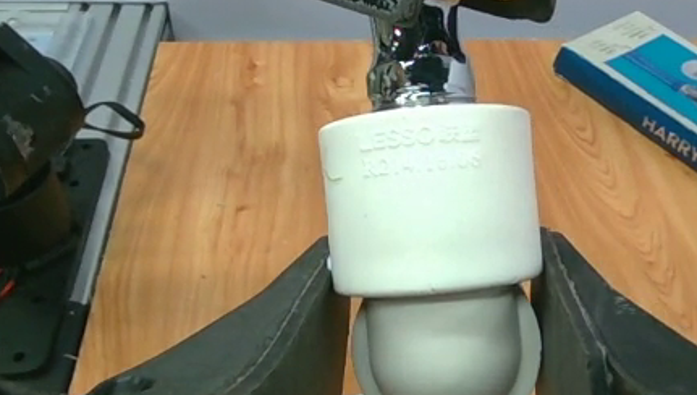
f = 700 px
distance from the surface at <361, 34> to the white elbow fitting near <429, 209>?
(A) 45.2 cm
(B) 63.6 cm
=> B
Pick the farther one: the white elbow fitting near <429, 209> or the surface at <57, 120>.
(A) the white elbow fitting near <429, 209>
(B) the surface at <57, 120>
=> B
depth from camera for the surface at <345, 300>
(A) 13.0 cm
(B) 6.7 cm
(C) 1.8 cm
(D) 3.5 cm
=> A
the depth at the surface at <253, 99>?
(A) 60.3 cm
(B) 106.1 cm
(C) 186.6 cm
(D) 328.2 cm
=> A
